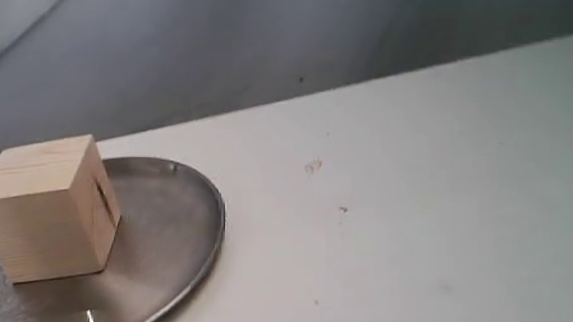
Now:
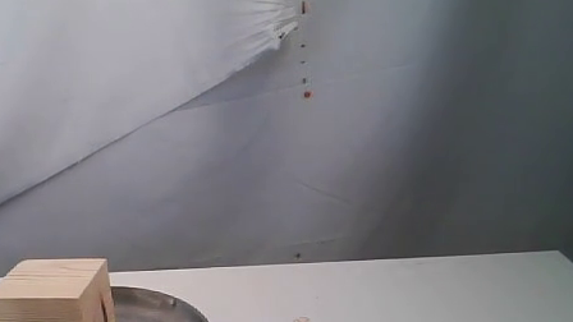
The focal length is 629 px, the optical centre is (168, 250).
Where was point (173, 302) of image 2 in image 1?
[173, 167]
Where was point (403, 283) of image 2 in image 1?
[420, 102]
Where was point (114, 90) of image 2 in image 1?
out of view
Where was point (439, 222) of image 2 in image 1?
[452, 18]
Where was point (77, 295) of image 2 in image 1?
[67, 185]
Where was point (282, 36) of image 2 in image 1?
out of view
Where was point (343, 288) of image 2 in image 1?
[354, 119]
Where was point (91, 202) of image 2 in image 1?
[68, 62]
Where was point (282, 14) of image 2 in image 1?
out of view
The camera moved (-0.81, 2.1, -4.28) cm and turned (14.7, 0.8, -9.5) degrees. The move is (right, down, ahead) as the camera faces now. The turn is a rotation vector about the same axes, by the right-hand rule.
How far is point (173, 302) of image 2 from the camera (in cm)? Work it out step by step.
Same point in image 1: (173, 167)
Lens distortion: small
Corrected for the turn = (173, 167) rotated by (-14.7, -0.8, 9.5) degrees = (164, 330)
Shift in y = 330 − 302 = 28 px
Pixels from centre = 330 − 250 = 80 px
Depth = (focal length × move down − pixels from centre × move ahead) ÷ shift = (629 × 2.1 − 80 × (-4.28)) ÷ 28 = (1320.9 − (-342.4)) ÷ 28 = 1663.3 ÷ 28 = 59.4 cm
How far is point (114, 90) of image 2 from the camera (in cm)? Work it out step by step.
Same point in image 1: out of view, so can't triangulate
Depth ≈ 87.6 cm
